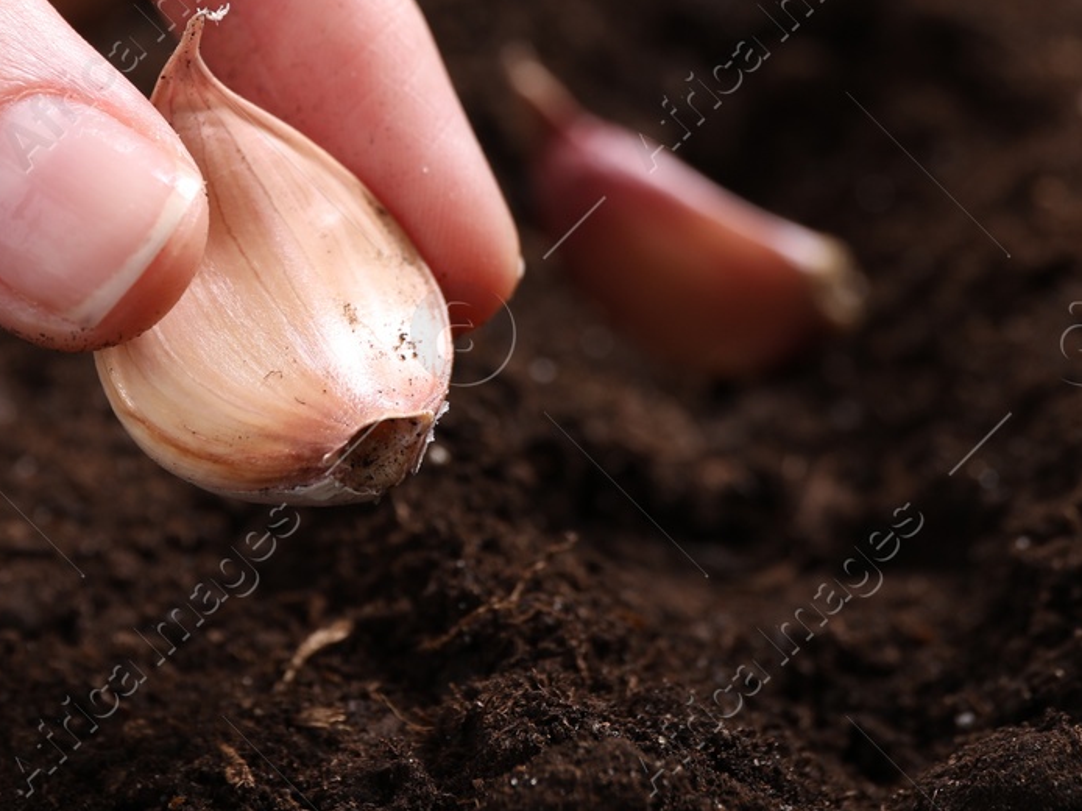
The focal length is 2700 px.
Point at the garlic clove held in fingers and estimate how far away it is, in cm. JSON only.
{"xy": [284, 318], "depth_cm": 16.4}
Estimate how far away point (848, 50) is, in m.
0.24
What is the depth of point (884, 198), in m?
0.23
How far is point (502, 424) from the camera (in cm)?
18.8
